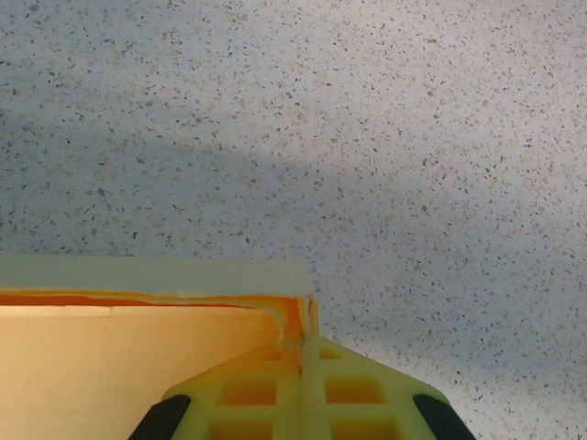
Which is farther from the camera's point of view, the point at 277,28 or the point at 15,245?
the point at 277,28

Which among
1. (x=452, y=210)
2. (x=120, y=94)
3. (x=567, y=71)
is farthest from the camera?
(x=567, y=71)

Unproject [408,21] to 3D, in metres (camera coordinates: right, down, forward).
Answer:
(0.083, -0.147, 0.259)

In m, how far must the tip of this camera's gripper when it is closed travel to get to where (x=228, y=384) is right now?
0.027

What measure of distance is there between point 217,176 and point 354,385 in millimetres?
158

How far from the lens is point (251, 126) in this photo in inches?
8.54

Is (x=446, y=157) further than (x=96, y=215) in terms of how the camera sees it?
Yes

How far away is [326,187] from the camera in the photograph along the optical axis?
218 millimetres

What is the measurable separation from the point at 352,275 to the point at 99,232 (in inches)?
5.52

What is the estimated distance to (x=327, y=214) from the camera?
21.5 cm

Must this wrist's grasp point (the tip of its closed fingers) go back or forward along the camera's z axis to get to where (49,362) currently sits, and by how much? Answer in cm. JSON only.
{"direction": "forward", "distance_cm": 5.5}

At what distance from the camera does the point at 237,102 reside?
0.716 feet

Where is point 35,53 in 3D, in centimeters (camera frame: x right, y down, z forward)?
(-14.6, -9.6, 20.0)

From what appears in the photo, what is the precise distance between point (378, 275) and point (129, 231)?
5.57 inches

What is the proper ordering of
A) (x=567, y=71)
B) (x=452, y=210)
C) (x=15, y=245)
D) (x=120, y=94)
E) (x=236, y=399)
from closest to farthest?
1. (x=236, y=399)
2. (x=15, y=245)
3. (x=120, y=94)
4. (x=452, y=210)
5. (x=567, y=71)

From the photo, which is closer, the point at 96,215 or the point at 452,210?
the point at 96,215

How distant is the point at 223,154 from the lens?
8.25 inches

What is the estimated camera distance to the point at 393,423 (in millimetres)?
58

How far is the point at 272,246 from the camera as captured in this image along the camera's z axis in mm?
204

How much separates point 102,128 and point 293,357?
0.181 meters

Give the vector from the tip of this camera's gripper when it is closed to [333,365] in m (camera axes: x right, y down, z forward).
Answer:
(0.007, -0.005, -0.019)

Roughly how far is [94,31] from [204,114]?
0.265ft

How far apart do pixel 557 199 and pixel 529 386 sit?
0.424ft

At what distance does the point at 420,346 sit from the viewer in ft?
0.684

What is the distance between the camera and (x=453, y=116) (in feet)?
0.817

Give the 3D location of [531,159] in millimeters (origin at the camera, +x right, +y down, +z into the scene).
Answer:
(170, -46, 255)

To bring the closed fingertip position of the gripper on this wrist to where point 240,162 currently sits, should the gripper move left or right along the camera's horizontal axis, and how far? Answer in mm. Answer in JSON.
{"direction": "left", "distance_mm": 33}
